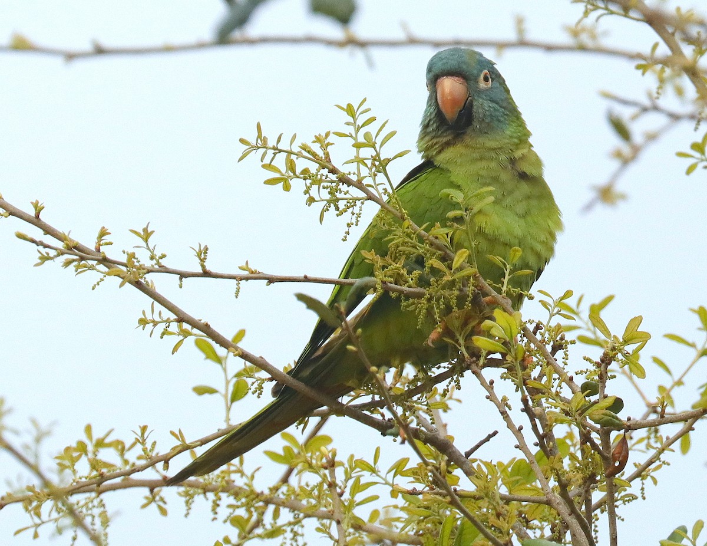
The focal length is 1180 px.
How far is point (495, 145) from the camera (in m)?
0.77
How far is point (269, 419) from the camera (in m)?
0.66
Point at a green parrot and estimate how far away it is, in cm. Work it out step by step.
Location: (502, 224)
Edges: (177, 482), (516, 107)
Span in pixels = √((516 − 177)² + (482 − 107)²) = 506 px
Real span ≈ 31.0 cm
Depth = focal length × real span ÷ span in pixels = 1180 × 31.0 ÷ 506 = 72.3 cm
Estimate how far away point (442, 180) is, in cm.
73.2
